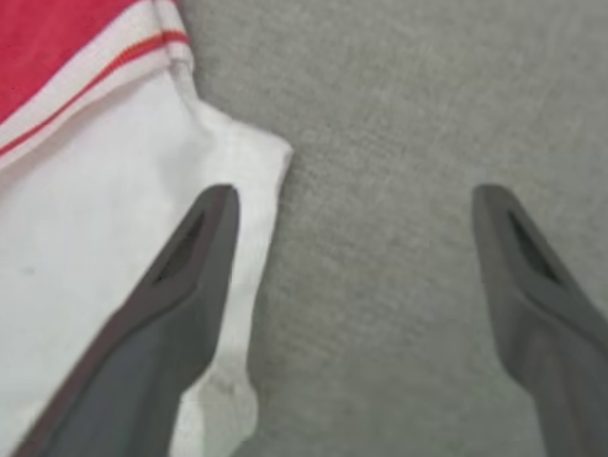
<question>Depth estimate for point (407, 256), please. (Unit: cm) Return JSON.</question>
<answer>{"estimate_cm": 16.9}</answer>
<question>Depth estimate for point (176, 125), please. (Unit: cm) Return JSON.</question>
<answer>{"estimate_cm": 16.9}</answer>
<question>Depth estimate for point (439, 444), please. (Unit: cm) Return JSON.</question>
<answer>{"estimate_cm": 16.7}</answer>
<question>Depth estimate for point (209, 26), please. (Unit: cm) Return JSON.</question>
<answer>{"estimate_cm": 17.4}</answer>
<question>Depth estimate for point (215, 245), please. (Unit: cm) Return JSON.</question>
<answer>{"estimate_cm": 9.4}</answer>
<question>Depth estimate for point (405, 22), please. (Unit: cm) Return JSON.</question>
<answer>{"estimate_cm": 17.3}</answer>
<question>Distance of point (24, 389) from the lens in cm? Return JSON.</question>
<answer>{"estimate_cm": 17.3}</answer>
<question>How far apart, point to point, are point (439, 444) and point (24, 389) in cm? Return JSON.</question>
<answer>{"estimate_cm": 11.3}</answer>
